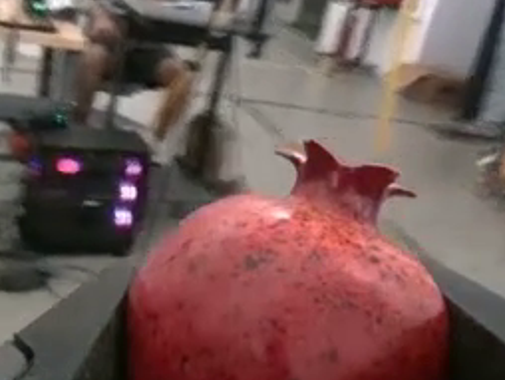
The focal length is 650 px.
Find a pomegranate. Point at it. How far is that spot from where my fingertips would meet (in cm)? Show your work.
Where the fingertips would meet: pixel (275, 282), depth ≈ 11.0 cm
Pomegranate: pixel (287, 323), depth ≈ 7.6 cm
Forward = object depth − fingertip depth = 7.6 − 11.0 = -3.4 cm
Right of the fingertips ≈ -0.2 cm
Down from the fingertips ≈ -0.1 cm
Distance = √(forward² + right² + down²) = √((-3.4)² + (-0.2)² + (-0.1)²) = 3.4 cm
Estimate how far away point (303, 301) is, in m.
0.078
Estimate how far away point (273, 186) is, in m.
3.825
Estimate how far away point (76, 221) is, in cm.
261.9
